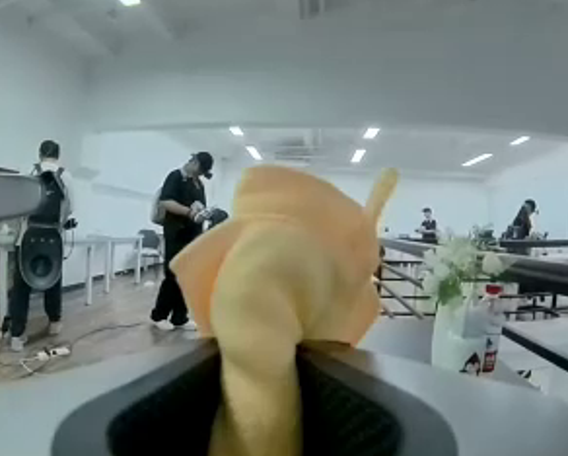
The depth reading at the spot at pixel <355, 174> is five hundred twenty centimetres.
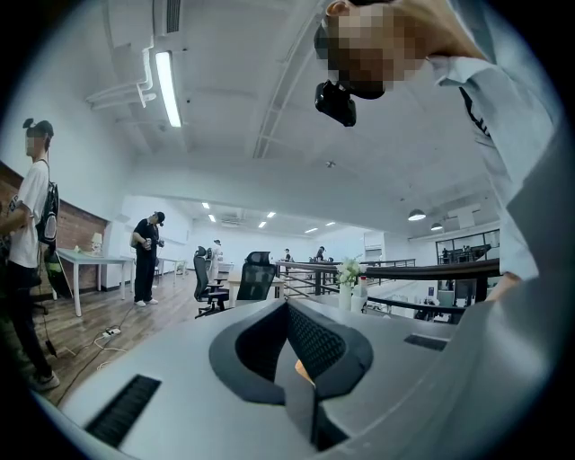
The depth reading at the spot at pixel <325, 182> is three hundred forty-nine centimetres.
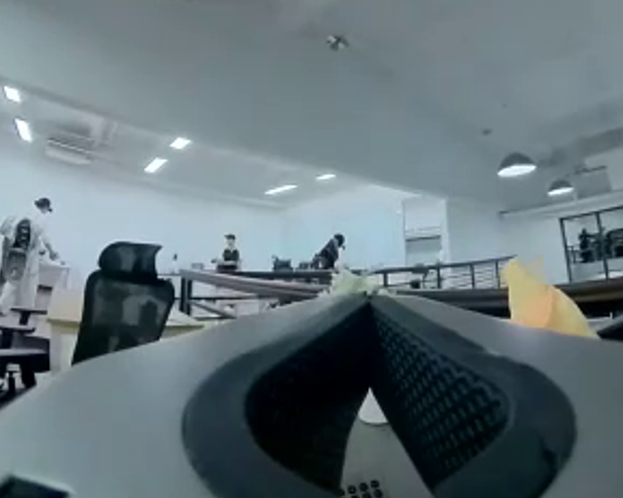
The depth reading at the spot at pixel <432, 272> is five hundred one centimetres.
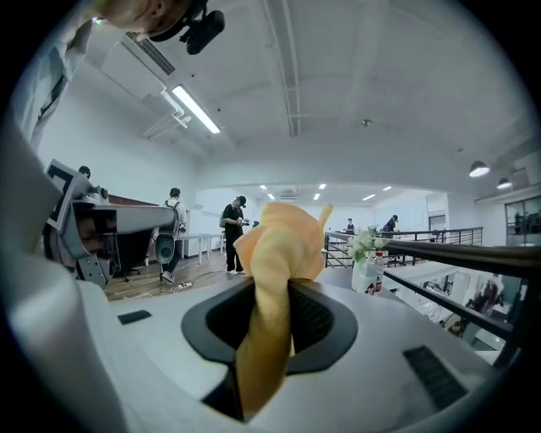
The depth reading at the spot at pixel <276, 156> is two hundred ninety-two centimetres.
